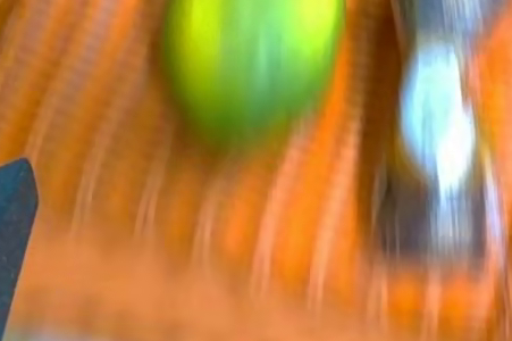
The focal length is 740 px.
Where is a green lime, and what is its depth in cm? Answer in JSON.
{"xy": [254, 8], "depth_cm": 23.3}
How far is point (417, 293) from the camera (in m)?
0.28
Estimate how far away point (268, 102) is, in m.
0.24
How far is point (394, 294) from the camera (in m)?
0.28
